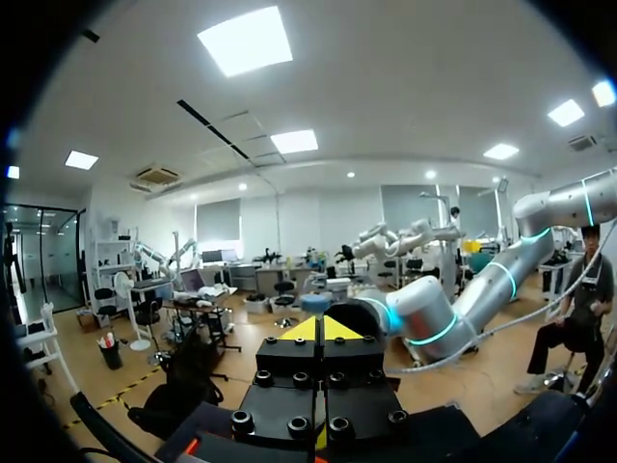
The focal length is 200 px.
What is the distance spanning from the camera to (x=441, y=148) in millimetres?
2750

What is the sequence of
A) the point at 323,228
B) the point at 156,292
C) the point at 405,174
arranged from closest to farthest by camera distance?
the point at 156,292 < the point at 405,174 < the point at 323,228

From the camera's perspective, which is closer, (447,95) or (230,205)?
(447,95)

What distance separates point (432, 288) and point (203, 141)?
2.94m

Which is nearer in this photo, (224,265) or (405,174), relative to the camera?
(405,174)

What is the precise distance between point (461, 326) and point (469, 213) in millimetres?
5867

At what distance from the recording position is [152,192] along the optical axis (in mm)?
3475

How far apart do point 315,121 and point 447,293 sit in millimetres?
2505

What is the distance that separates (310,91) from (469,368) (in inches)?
117.03

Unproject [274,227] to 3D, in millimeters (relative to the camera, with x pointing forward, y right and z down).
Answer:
(4805, -1044, -343)

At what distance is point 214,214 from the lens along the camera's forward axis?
4.96 m

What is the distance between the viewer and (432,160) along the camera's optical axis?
3192mm

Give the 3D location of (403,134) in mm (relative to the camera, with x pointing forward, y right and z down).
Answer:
(2472, 1226, -1538)

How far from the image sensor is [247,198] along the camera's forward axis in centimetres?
490.9

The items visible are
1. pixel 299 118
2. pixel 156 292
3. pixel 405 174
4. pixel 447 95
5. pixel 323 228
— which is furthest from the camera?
pixel 323 228

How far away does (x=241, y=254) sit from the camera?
480.8cm

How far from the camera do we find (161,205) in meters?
4.20

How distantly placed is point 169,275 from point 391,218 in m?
4.68

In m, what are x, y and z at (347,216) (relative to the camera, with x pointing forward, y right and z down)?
(4.732, 0.688, -0.583)

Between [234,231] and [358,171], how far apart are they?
3.28 metres

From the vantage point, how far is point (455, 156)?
2.99m

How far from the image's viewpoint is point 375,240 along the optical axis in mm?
1388

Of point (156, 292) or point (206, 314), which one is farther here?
point (156, 292)
